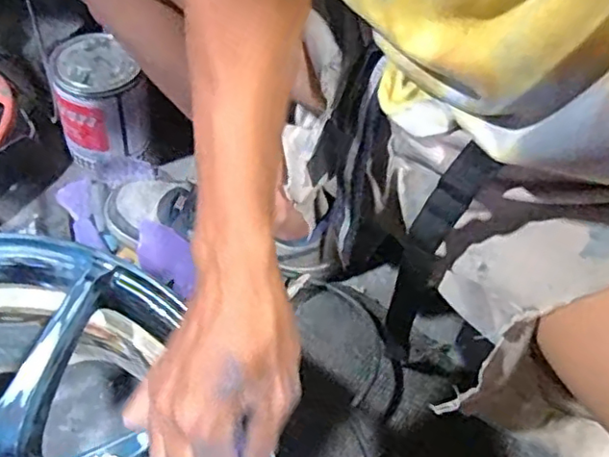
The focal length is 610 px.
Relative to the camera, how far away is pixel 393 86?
0.385 metres

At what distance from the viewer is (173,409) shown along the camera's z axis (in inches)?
12.63

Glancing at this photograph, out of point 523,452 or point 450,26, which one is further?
point 523,452

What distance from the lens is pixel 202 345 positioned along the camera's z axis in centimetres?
32.9

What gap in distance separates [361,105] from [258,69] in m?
0.108

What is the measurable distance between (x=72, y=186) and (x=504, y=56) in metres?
0.573

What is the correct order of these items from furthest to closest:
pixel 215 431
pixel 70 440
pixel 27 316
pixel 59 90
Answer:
pixel 59 90, pixel 70 440, pixel 27 316, pixel 215 431

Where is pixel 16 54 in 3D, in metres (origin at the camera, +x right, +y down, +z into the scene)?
(-0.374, -0.226, 0.775)

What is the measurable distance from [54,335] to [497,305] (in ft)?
0.990

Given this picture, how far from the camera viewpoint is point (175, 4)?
0.456 metres

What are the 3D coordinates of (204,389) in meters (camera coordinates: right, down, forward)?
(-0.054, 0.086, 0.320)

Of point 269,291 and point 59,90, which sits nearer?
point 269,291

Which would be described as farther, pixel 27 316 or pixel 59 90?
pixel 59 90

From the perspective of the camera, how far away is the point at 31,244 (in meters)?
0.456

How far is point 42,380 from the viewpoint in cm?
40.5

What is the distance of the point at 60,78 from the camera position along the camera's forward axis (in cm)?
65.9

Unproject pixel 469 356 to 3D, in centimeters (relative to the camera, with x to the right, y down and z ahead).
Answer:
(17.0, 13.3, 63.5)

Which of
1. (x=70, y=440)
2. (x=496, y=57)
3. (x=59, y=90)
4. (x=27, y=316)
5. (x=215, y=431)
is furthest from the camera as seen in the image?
(x=59, y=90)

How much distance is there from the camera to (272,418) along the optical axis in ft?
1.128

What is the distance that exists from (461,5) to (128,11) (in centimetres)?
28.7

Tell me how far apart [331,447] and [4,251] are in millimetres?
343

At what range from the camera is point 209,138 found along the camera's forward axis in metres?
0.346

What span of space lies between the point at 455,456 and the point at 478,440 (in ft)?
0.100
